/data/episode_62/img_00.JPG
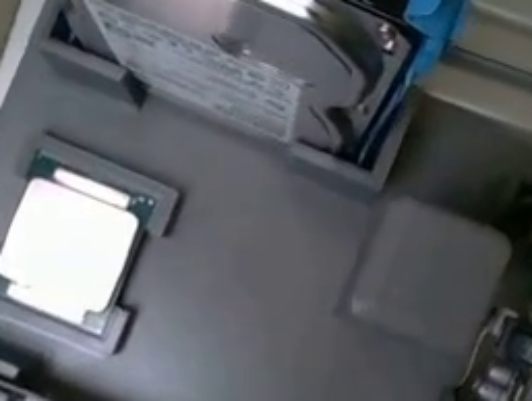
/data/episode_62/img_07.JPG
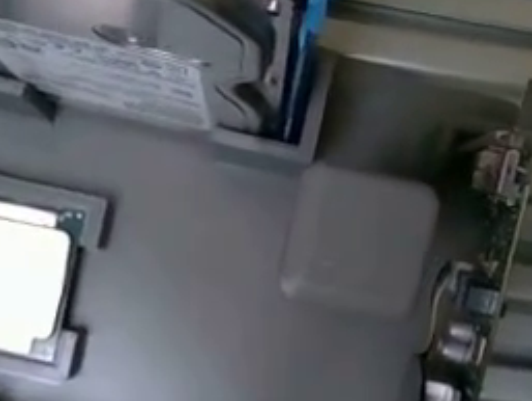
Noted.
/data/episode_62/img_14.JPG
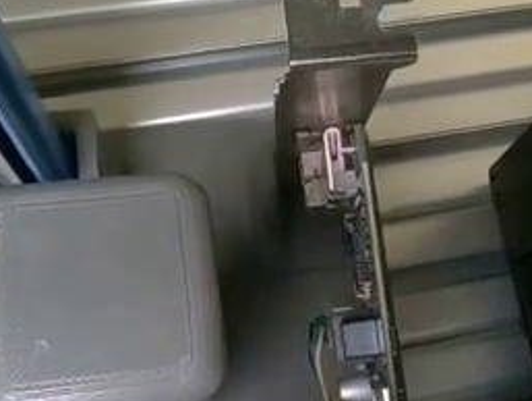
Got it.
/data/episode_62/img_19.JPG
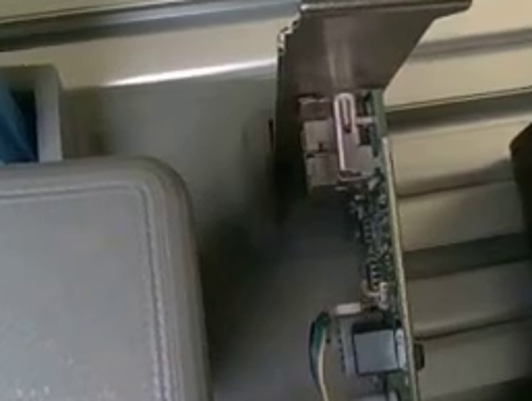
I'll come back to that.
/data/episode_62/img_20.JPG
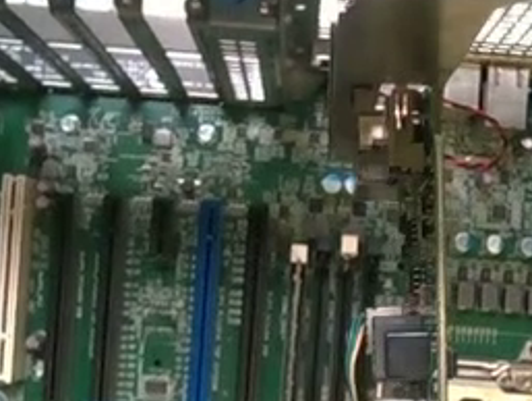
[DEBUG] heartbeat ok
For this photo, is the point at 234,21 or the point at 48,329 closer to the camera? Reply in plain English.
The point at 234,21 is closer.
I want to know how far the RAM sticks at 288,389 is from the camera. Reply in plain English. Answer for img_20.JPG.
About 34.3 cm.
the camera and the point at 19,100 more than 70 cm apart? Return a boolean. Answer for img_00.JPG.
False
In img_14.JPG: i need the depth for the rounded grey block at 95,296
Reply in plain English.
It's about 9.7 cm away.
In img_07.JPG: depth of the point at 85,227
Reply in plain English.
It's roughly 28.8 cm from the lens.
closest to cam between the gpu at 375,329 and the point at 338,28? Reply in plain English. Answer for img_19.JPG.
The nearer one is the point at 338,28.
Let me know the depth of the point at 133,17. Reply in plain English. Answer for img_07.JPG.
I'd estimate 18.2 cm.
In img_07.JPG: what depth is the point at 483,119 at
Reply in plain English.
Close to 30.7 cm.
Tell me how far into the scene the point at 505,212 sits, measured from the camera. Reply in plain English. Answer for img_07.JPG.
It's roughly 22.3 cm from the lens.
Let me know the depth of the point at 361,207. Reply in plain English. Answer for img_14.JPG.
Depth: 16.4 cm.
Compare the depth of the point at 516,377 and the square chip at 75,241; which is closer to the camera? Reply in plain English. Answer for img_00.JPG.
It's the point at 516,377.
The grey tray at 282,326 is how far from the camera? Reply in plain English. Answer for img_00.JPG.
The camera is 30.5 cm from the grey tray at 282,326.
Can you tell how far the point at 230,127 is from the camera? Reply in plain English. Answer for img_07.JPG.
26.5 cm from the camera.
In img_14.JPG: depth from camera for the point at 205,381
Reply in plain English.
Maybe 9.5 cm.
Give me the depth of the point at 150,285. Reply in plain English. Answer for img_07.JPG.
Somewhere near 29.7 cm.
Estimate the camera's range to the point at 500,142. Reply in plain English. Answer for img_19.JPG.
23.1 cm from the camera.
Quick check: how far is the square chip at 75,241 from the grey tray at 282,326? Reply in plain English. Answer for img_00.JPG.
It's about 8.1 cm.
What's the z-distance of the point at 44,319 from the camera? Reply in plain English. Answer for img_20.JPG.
Roughly 35.4 cm from the viewpoint.
